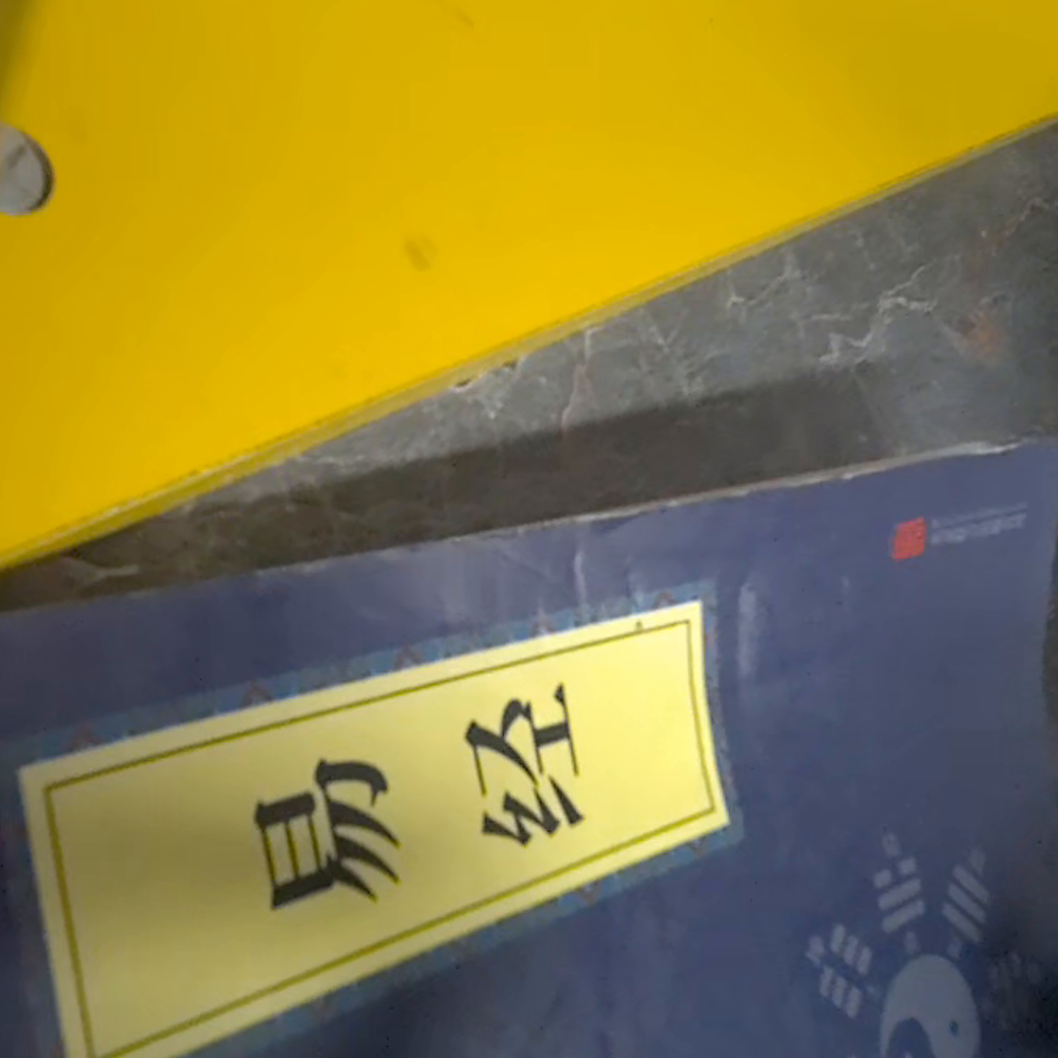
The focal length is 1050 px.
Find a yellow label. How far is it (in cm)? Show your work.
Pixel: (269, 848)
Endpoints: (345, 683), (414, 956)
Span in pixels = sqrt((414 - 345)^2 + (956 - 683)^2) = 282 px
Physical span ≈ 2.8 cm
Depth = focal length * physical span / span in pixels = 1050 * 2.8 / 282 = 10.4 cm
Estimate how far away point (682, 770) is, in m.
0.134
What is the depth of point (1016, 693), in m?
0.174
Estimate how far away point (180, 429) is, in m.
0.117
